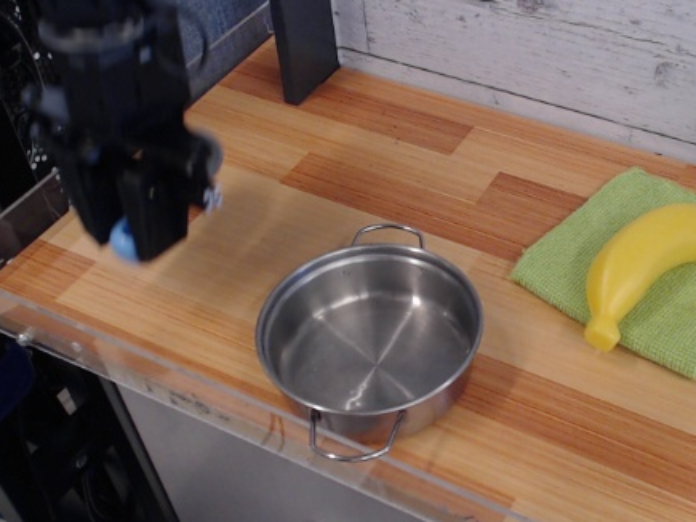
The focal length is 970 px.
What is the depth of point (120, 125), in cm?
40.7
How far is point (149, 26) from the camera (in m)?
0.403
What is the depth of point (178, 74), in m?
0.428
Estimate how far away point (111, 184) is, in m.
0.451
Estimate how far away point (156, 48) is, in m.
0.411
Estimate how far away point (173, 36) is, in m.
0.417
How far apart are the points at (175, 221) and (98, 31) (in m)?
0.098
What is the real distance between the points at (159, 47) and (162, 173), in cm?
5.3
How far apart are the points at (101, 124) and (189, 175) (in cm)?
4.1
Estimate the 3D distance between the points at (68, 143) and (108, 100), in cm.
4.7
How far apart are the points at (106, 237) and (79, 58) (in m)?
0.099
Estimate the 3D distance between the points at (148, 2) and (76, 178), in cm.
8.5
